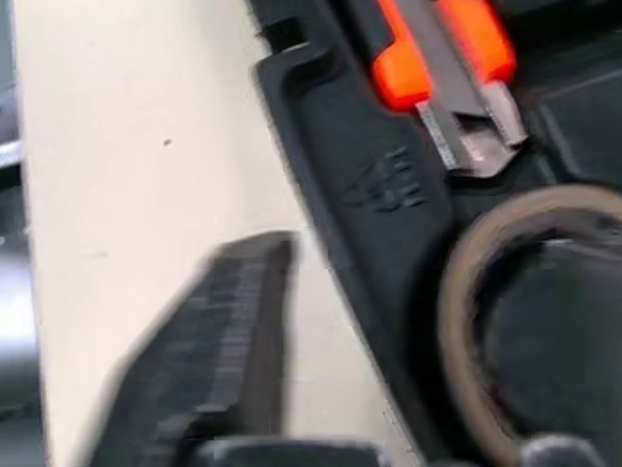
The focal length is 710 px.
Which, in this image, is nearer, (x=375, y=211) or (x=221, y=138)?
(x=375, y=211)

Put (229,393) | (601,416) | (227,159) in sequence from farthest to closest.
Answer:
(227,159) → (601,416) → (229,393)

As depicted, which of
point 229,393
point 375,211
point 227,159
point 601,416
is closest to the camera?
point 229,393

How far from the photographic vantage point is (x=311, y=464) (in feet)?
0.205

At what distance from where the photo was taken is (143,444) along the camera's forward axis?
7.1 cm

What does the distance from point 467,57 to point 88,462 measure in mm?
108

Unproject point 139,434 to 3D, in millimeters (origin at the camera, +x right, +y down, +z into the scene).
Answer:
(-17, 20, 73)

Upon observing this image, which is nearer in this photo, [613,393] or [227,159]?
[613,393]

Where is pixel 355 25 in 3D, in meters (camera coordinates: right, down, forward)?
(0.010, -0.044, 0.150)

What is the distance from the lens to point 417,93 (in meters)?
0.139

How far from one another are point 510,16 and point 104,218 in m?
0.101

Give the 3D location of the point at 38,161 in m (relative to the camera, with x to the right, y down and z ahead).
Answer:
(-0.064, -0.017, 0.174)

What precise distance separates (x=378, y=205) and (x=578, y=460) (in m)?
0.075

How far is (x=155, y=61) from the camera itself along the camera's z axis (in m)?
0.180

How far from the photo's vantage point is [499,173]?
0.134 metres

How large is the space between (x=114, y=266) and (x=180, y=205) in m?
0.020

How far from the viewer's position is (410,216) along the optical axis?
0.129 metres

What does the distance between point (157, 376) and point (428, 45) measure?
0.099m

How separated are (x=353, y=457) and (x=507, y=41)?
0.107 metres

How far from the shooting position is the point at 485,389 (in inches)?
4.51

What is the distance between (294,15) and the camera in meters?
0.145

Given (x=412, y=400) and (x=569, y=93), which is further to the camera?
(x=569, y=93)

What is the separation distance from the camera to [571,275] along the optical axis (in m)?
0.114
